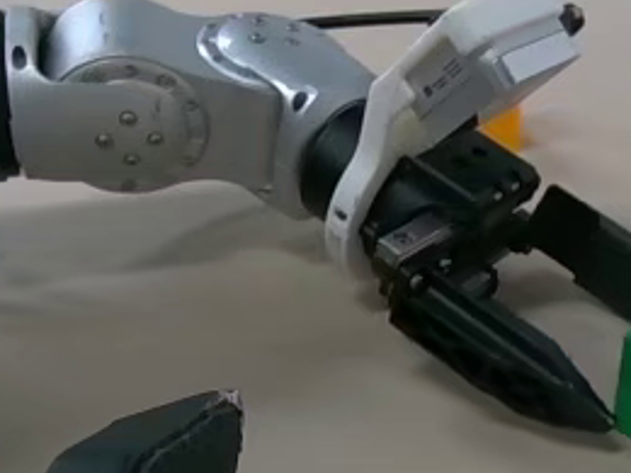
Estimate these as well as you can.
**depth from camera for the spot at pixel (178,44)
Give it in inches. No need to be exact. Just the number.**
13

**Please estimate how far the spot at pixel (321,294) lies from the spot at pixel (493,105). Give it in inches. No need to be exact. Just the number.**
4

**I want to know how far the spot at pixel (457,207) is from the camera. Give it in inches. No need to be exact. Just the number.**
12

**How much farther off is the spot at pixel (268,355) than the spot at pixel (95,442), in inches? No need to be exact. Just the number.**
9

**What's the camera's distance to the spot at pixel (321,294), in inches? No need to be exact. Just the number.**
14

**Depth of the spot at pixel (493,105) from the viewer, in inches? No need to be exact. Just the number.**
12

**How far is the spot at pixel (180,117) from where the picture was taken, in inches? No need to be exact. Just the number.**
13

